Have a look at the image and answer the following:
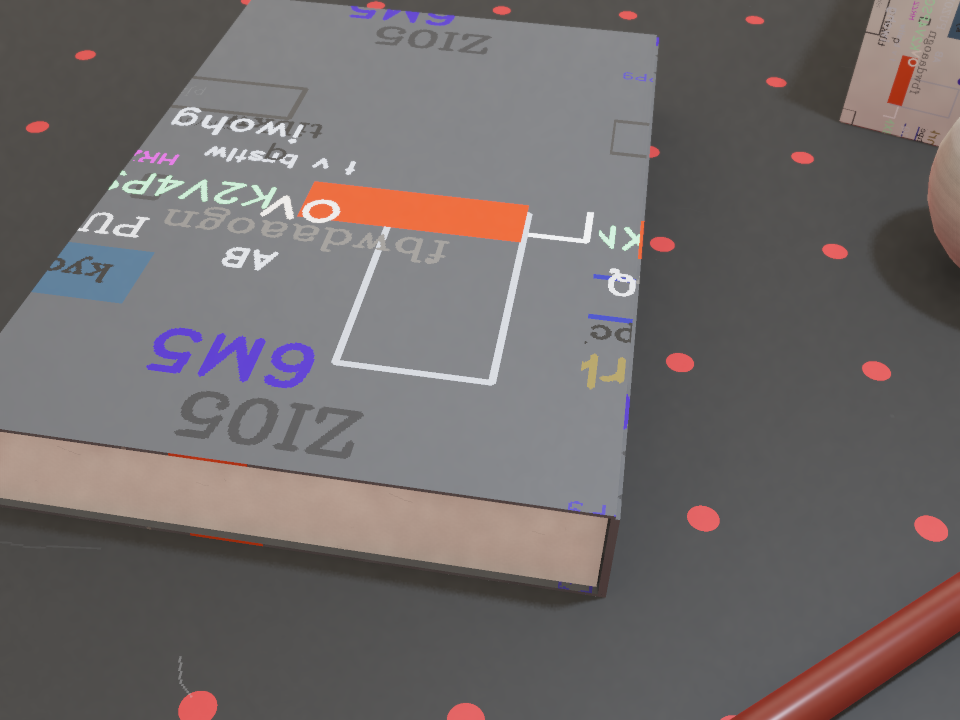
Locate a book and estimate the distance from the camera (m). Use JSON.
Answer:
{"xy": [357, 301], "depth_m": 0.276}

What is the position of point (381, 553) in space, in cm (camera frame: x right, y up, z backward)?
(-2.4, -4.7, -25.2)

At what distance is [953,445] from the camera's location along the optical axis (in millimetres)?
284

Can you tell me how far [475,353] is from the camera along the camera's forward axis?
262 millimetres

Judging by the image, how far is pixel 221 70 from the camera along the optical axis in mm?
365

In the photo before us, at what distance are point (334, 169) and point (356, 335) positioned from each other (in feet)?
0.255

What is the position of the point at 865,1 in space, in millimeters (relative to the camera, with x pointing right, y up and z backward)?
(182, 169, -491)

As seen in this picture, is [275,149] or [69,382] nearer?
[69,382]

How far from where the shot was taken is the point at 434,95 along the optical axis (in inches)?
14.01

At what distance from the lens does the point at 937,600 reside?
0.772 feet

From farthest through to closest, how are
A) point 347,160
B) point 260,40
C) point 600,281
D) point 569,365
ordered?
point 260,40, point 347,160, point 600,281, point 569,365

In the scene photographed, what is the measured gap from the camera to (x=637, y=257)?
0.292 m

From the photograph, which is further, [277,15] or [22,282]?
[277,15]

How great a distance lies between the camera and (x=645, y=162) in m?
0.328

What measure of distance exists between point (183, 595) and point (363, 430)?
0.189 feet

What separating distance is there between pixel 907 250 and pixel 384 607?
0.218 metres

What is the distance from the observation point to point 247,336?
0.264 m

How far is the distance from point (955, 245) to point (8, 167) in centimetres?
32.1
